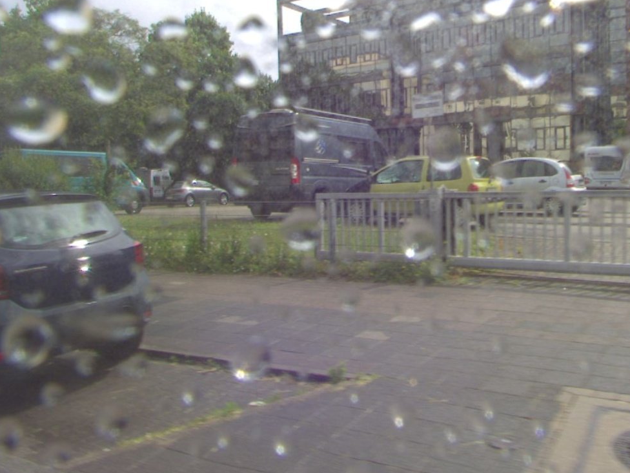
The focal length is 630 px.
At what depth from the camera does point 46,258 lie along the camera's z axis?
15.4ft

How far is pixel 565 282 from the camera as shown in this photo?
776 centimetres

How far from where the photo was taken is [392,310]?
6.74 m

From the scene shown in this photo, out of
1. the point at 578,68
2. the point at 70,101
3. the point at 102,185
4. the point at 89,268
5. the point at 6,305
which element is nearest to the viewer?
the point at 6,305

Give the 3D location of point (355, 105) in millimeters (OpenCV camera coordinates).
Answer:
(3477, -10489, 52141)

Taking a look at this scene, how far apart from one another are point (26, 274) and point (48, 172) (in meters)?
12.7

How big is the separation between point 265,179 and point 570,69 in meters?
33.7

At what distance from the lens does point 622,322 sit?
5925mm

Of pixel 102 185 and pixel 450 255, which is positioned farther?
pixel 102 185

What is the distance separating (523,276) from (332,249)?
2686 mm

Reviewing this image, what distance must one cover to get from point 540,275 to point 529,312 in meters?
2.08

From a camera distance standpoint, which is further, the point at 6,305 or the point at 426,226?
the point at 426,226

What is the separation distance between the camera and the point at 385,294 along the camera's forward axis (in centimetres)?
762

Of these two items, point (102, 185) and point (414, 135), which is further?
point (414, 135)

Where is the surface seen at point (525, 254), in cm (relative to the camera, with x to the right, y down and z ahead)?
(322, 26, 954)

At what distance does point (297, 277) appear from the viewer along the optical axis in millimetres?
9234

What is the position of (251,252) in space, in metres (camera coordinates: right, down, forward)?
(-0.99, 0.24, 10.11)

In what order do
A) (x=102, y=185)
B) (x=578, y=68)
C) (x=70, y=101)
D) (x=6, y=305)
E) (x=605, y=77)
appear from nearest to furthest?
1. (x=6, y=305)
2. (x=70, y=101)
3. (x=102, y=185)
4. (x=578, y=68)
5. (x=605, y=77)

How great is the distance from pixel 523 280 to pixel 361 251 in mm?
3158

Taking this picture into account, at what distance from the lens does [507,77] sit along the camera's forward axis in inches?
1743

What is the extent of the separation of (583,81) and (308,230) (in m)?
36.2

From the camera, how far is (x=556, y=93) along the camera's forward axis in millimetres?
42316

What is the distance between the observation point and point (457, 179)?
12178 mm
